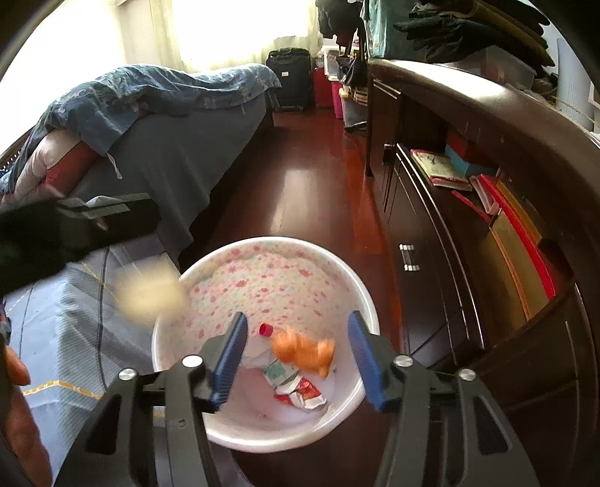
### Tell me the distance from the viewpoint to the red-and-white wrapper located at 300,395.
About 332 millimetres.

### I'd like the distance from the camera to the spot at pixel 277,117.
The spot at pixel 277,117 sits about 1970 millimetres away.

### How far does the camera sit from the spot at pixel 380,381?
I'd estimate 68 millimetres.

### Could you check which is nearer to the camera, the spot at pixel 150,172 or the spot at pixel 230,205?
the spot at pixel 150,172

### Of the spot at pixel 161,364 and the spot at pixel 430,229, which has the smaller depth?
the spot at pixel 161,364

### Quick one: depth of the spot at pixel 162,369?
169 millimetres from the camera.

